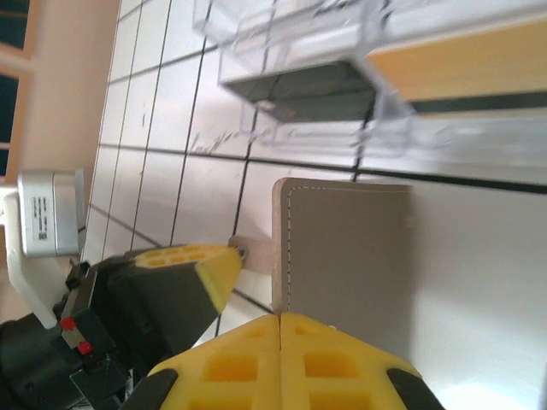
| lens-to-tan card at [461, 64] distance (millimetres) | 112 |
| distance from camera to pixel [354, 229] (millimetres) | 123 |
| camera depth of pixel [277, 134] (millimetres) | 237 |
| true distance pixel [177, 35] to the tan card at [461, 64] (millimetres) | 342 |
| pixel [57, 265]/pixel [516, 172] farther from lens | pixel [57, 265] |
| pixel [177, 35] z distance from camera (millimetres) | 372 |
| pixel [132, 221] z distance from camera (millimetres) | 416 |
